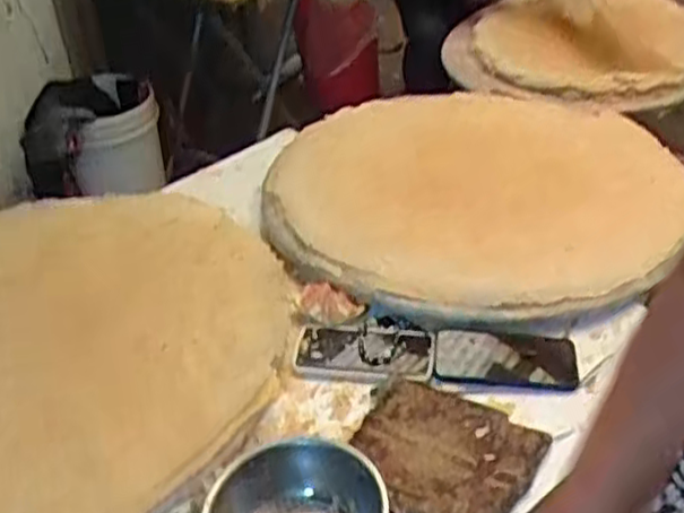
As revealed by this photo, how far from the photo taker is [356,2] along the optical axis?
2.233m

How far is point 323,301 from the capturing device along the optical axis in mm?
1023

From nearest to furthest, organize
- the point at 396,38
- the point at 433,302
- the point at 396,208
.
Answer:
the point at 433,302 < the point at 396,208 < the point at 396,38

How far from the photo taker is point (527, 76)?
2024 millimetres

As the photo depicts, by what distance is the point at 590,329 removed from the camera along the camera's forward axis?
970 mm

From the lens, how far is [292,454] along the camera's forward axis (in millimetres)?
814

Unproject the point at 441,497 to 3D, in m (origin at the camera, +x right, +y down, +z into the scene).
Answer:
(0.097, 0.234, 0.785)

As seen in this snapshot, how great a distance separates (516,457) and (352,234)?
1.242ft

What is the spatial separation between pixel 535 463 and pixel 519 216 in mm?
423

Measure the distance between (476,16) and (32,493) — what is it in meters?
1.829

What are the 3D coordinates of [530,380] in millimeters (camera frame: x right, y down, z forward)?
(216, 141, 925)

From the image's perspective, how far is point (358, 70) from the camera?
258.8cm

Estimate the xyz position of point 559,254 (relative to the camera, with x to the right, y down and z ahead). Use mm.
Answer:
(290, -2, 1083)

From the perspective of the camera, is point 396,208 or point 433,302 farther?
point 396,208

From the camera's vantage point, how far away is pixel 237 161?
1332mm

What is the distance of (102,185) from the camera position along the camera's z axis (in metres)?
2.678

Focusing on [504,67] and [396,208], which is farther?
[504,67]

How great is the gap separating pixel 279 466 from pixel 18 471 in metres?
0.306

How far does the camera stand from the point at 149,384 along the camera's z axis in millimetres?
961

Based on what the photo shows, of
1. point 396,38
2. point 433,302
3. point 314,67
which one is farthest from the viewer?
point 396,38

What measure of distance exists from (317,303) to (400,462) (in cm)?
26.7

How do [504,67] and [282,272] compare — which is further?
[504,67]

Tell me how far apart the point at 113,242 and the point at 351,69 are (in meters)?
1.577
